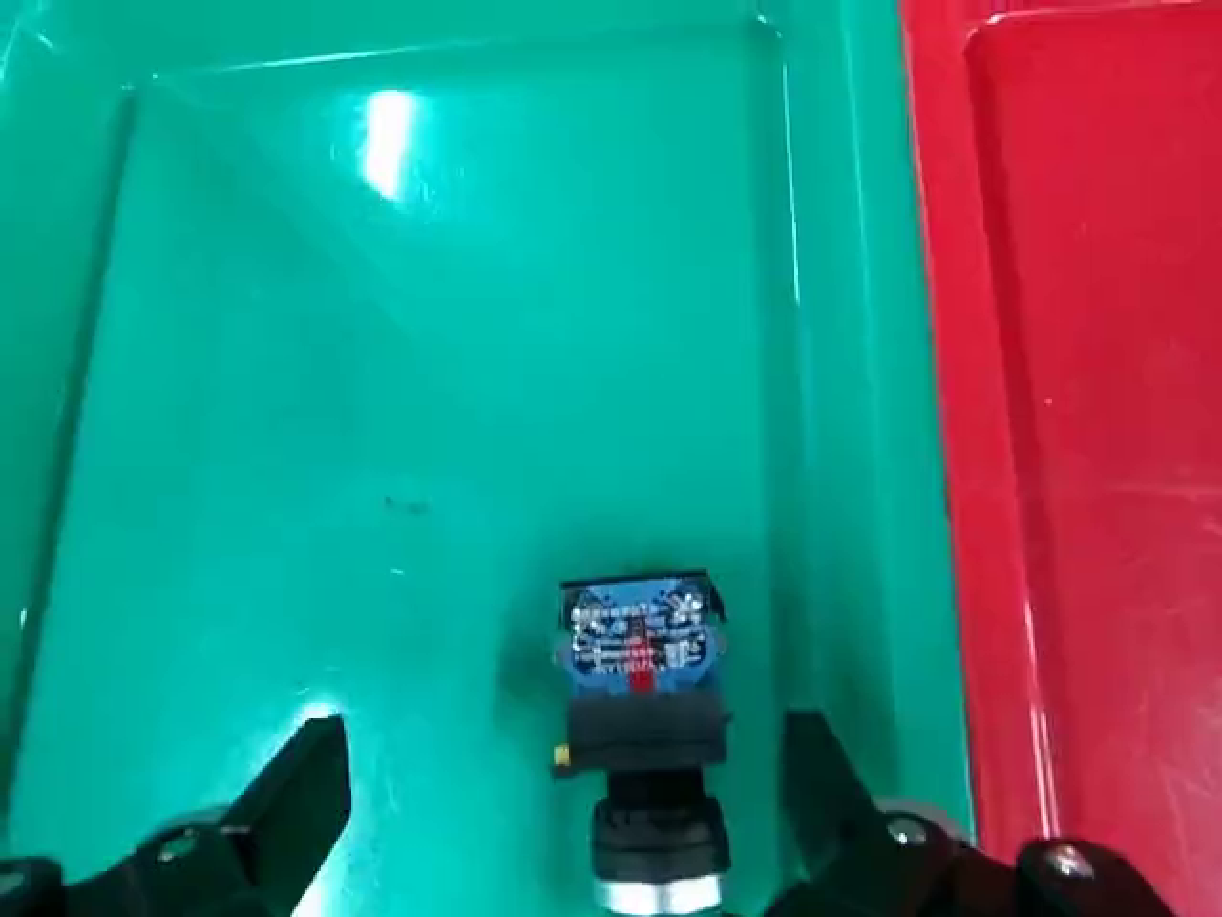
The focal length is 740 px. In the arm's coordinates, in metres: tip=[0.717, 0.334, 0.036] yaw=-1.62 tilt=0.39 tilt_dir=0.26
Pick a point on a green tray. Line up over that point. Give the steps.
Green tray: pixel (413, 316)
Spot straight below the gripper: (573, 720)
Error right in the picture ≈ -0.052 m
Error up in the picture ≈ 0.109 m
Picture right, in the arm's axes = (cos(yaw), sin(yaw)) = (cos(-1.62), sin(-1.62)) = (-0.049, -0.999)
Picture up, in the arm's axes = (-sin(yaw), cos(yaw)) = (0.999, -0.049)
Move = error right × picture right + error up × picture up = -0.052 × (-0.049, -0.999) + 0.109 × (0.999, -0.049) = (0.111, 0.047) m
Goal = tip + move = (0.717, 0.334) + (0.111, 0.047) = (0.828, 0.381) m
Length of the move = √(0.111² + 0.047²) = 0.121 m
Lined up before the move (within 0.02 m)? 0.121 ≥ 0.02, so no
